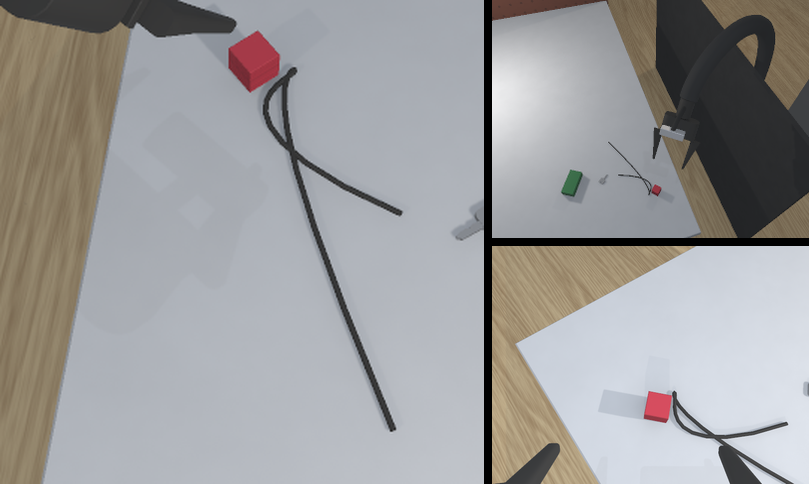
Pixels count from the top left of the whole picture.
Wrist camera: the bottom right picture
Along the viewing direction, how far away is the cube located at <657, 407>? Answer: 26.2 cm
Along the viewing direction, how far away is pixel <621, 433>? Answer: 27.5 cm
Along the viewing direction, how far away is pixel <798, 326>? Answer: 34.3 cm
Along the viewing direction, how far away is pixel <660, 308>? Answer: 34.4 cm
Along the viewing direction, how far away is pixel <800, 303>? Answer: 35.9 cm
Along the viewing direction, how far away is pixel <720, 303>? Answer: 35.2 cm
